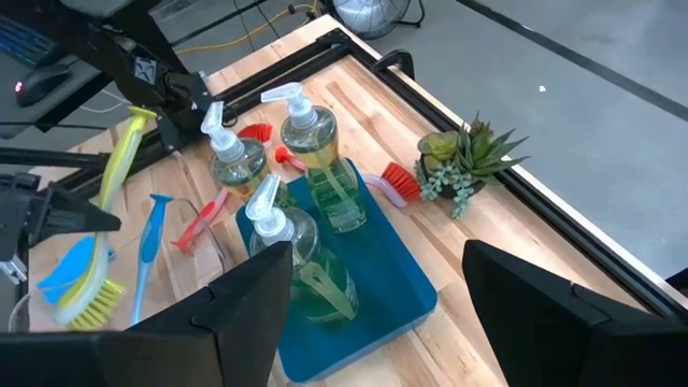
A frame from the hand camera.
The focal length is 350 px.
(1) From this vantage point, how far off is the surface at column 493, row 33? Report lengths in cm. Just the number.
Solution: 202.2
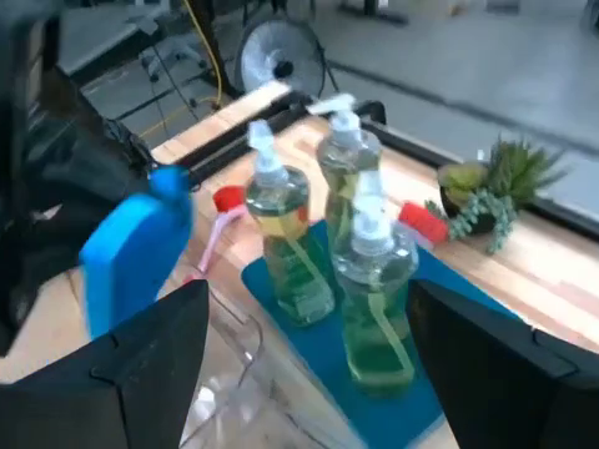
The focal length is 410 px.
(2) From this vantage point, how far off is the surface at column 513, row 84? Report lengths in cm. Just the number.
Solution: 226.4
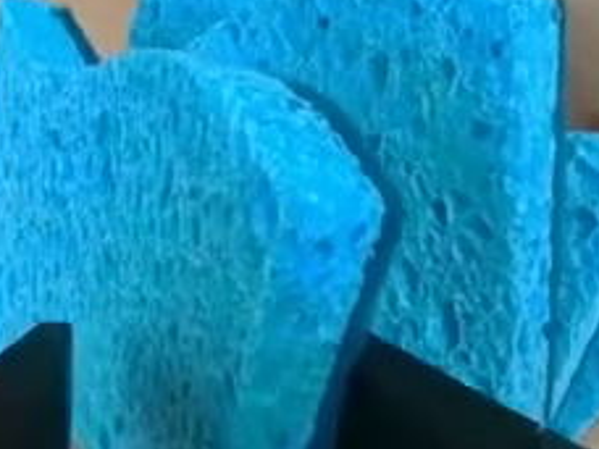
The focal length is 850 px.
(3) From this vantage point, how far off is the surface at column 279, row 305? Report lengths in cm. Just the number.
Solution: 8.8
